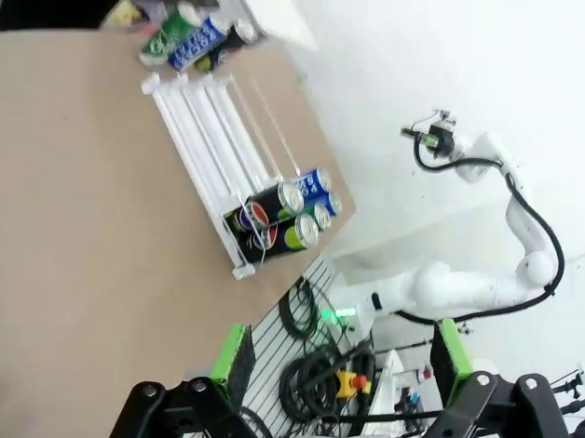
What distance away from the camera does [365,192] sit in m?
2.112

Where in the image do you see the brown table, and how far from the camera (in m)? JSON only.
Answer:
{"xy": [80, 231], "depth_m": 0.366}

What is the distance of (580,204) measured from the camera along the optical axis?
1508mm

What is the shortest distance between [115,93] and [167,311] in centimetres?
34.9

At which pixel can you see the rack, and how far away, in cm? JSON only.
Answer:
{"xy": [205, 137], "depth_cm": 60.9}

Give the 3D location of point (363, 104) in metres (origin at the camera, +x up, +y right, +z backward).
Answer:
(0.697, 0.433, -1.948)

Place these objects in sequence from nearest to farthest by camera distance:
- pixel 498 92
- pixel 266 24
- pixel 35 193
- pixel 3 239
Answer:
1. pixel 3 239
2. pixel 35 193
3. pixel 266 24
4. pixel 498 92

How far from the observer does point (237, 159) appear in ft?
2.195

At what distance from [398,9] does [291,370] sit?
195.2 centimetres

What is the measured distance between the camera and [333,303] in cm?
105.0

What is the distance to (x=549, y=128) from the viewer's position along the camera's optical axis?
1.495m

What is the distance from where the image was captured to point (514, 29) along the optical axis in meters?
1.409

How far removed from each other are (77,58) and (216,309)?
46.4 centimetres

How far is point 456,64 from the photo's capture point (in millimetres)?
1637

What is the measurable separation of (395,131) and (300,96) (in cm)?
103.9

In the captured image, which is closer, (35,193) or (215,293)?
(35,193)

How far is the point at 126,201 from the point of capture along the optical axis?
43.7cm

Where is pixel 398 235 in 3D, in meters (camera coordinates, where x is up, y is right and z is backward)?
(-0.106, 0.676, -2.090)

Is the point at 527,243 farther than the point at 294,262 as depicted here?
Yes
